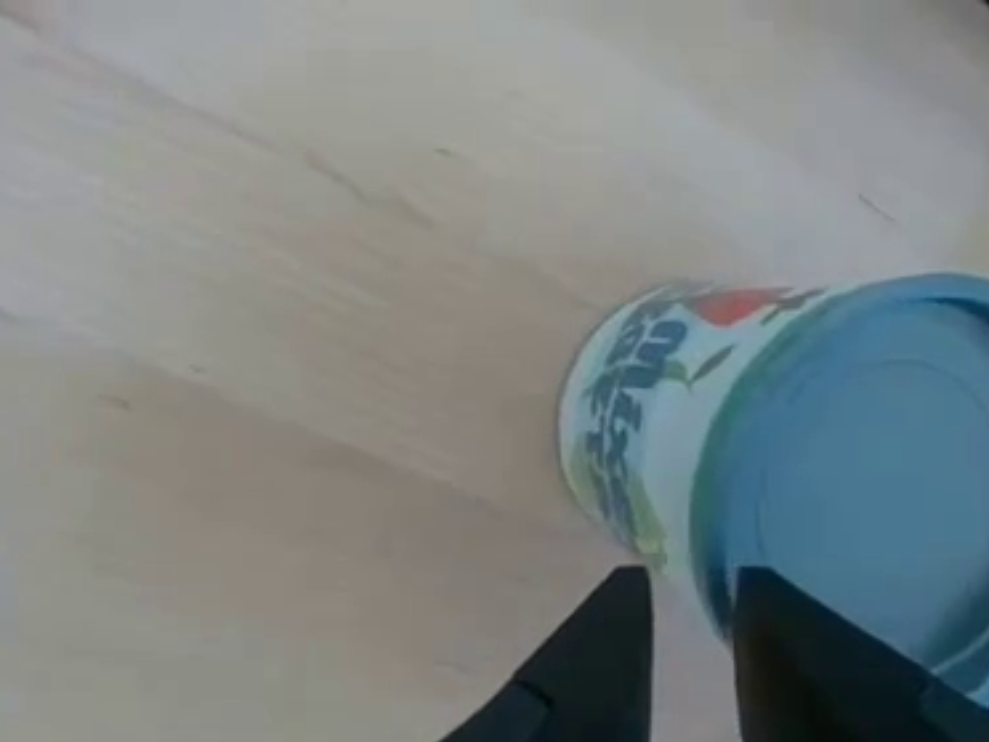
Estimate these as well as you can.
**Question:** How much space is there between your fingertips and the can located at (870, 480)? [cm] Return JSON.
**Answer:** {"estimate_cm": 3}

